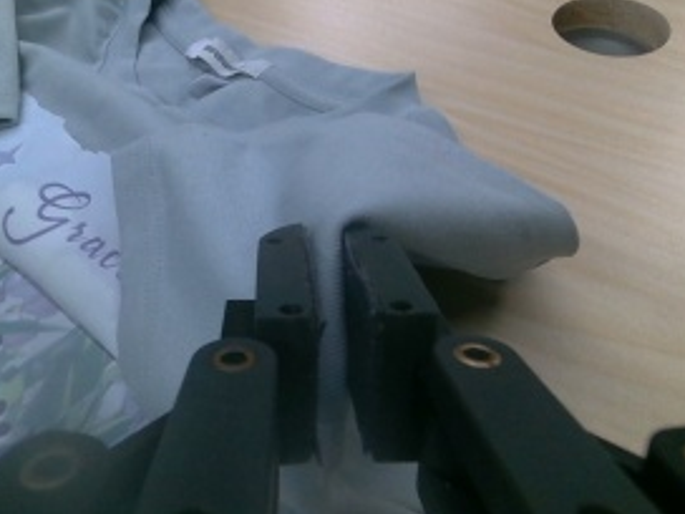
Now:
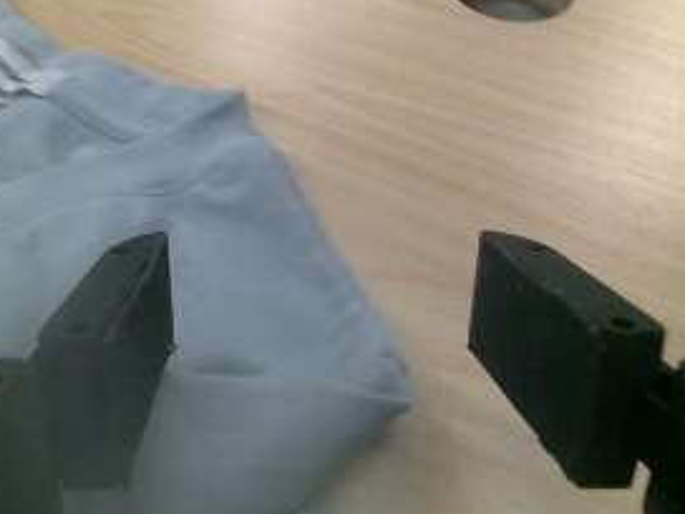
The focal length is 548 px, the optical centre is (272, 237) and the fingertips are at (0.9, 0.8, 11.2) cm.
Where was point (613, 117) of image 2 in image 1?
out of view
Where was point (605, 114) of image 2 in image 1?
out of view
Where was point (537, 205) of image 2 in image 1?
[631, 206]
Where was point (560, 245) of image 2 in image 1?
[652, 238]
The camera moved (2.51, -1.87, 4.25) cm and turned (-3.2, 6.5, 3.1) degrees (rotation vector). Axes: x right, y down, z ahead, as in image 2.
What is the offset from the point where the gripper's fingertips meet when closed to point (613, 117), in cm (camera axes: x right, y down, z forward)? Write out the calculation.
In image 1: out of view, so can't triangulate
Depth by eye ~ 17.8 cm
Right of the camera ~ 11.2 cm
Down from the camera ~ -4.0 cm
From the fingertips = (right, down, depth) - fingertips = (11.2, -4.0, 17.8) - (0.9, 0.8, 11.2) = (10.3, -4.8, 6.6) cm
Between the fingers? no
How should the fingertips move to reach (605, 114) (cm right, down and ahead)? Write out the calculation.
In image 1: out of view, so can't triangulate
Depth by eye ~ 17.8 cm
Right of the camera = (x - centre x) * depth / focal length = (605 - 272) * 17.8 / 548 = 10.8 cm
Down from the camera = (y - centre y) * depth / focal length = (114 - 237) * 17.8 / 548 = -4.0 cm
From the fingertips = (right, down, depth) - fingertips = (10.8, -4.0, 17.8) - (0.9, 0.8, 11.2) = (9.9, -4.8, 6.6) cm
Between the fingers? no
